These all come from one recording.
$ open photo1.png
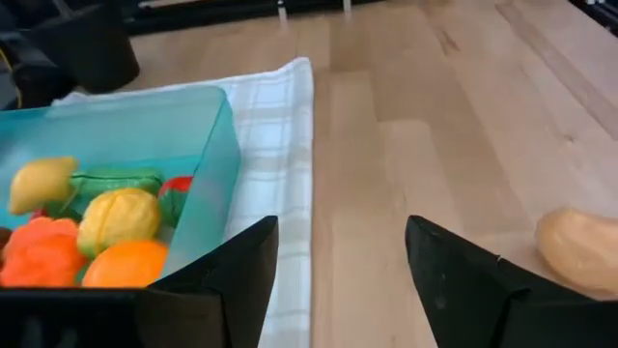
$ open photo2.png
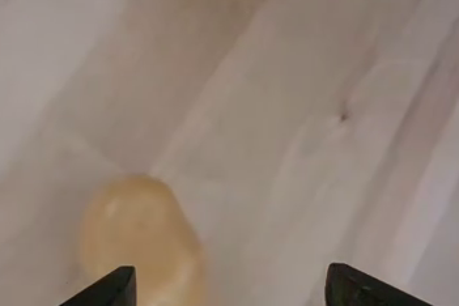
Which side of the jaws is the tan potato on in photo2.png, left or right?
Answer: left
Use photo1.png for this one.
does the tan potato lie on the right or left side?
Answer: right
